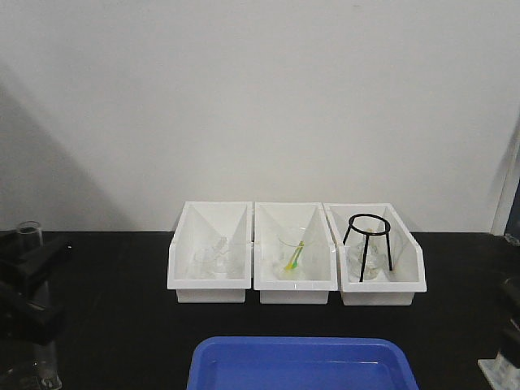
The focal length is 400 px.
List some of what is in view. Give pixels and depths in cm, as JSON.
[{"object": "glassware in left bin", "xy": [210, 262], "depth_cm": 86.3}, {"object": "glass beaker in middle bin", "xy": [292, 243], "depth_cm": 92.7}, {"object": "glass alcohol burner", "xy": [374, 267], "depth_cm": 85.7}, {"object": "green plastic spatula", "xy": [294, 262], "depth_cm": 83.7}, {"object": "black metal tripod stand", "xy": [351, 221], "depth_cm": 90.6}]
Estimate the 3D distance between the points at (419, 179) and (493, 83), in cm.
25.9
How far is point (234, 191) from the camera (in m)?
0.972
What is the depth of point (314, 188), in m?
0.967
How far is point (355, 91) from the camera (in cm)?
87.6
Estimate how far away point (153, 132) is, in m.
0.905
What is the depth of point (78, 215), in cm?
100.8
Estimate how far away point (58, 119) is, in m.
0.903
